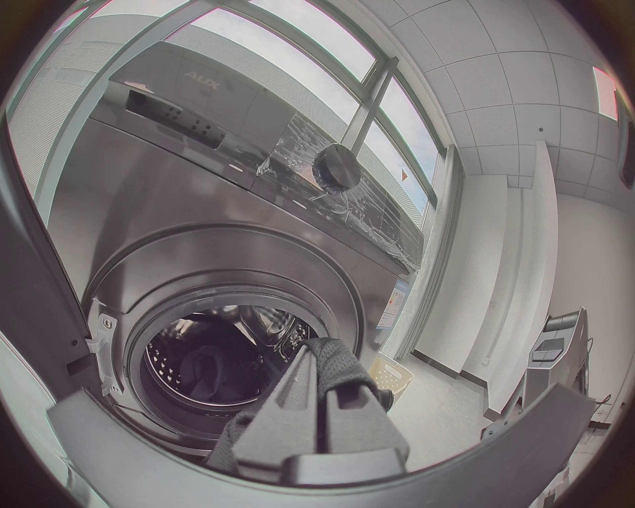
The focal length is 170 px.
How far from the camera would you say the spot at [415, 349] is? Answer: 1.91 m
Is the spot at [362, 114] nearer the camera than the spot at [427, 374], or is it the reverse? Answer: The spot at [362, 114]
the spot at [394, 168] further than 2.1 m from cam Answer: No
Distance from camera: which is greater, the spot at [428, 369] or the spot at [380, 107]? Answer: The spot at [428, 369]
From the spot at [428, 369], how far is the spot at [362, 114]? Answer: 2.69 m
